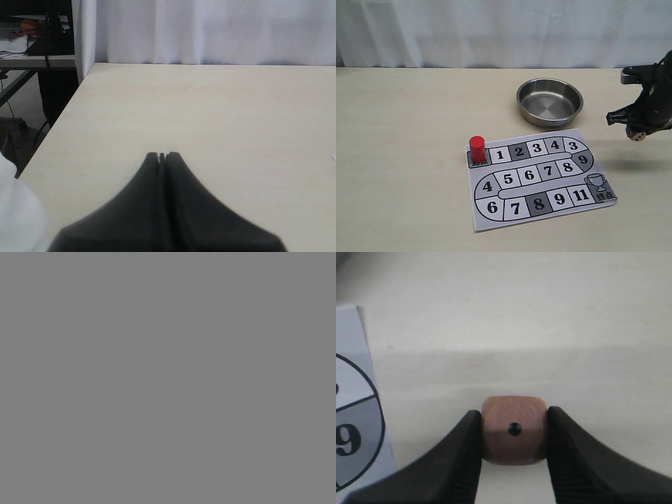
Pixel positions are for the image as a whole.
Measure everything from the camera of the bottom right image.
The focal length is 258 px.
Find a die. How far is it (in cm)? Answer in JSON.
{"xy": [514, 419], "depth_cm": 11.0}
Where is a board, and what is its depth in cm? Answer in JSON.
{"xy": [354, 425], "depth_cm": 18.3}
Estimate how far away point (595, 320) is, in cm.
20.3
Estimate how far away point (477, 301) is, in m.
0.191
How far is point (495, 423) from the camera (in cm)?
11.0
